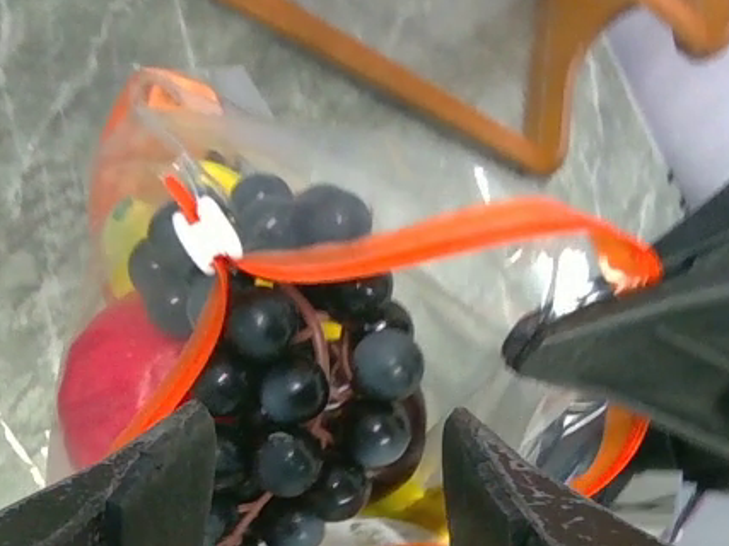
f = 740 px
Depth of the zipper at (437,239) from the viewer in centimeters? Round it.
17
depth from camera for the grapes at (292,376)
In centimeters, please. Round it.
18
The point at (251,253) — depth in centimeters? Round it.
18
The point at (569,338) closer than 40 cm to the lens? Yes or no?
Yes.
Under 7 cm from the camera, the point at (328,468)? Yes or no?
No.
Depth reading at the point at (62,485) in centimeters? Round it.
10
